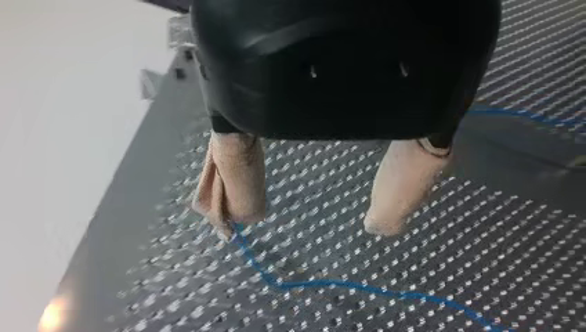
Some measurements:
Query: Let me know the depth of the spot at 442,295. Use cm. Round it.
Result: About 41 centimeters.
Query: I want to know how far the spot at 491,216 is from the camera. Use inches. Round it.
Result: Roughly 19 inches from the viewpoint.
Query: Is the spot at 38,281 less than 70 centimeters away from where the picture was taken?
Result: Yes.
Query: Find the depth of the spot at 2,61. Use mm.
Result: Close to 450 millimeters.
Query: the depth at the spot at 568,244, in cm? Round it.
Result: About 48 centimeters.
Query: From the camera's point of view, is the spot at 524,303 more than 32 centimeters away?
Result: Yes.
